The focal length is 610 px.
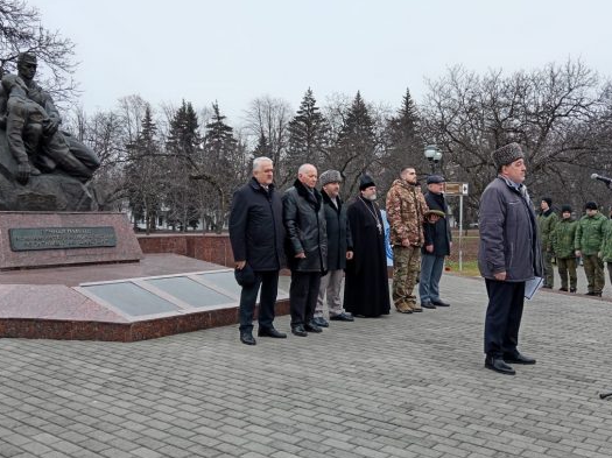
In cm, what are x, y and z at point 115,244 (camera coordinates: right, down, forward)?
(-298, 23, 980)

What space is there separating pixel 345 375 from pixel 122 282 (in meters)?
3.49

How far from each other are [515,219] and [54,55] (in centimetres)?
2138

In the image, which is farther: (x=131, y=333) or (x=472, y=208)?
(x=472, y=208)

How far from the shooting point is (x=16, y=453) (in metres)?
3.54

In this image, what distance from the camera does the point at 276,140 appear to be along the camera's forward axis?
146 ft

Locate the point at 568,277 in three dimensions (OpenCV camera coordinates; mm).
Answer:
(6348, 1188, 14436)

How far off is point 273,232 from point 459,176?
24.0 metres

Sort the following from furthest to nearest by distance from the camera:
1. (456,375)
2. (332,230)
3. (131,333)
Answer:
(332,230) → (131,333) → (456,375)

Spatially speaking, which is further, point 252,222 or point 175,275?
point 175,275

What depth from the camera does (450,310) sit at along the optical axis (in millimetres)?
9339

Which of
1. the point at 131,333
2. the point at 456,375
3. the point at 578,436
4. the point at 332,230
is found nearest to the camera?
the point at 578,436

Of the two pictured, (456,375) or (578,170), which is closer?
(456,375)

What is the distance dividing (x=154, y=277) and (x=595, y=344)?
17.7ft

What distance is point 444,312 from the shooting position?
9066 millimetres

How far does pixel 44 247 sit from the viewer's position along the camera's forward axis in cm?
894

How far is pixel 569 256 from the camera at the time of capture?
44.4 ft

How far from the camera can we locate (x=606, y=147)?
83.9 ft

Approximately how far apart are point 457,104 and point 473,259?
7199 millimetres

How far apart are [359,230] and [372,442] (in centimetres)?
513

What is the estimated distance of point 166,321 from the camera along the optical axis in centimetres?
682

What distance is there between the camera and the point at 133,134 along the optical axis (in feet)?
206

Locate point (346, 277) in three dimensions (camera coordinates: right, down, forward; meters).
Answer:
(0.59, 0.70, 8.70)
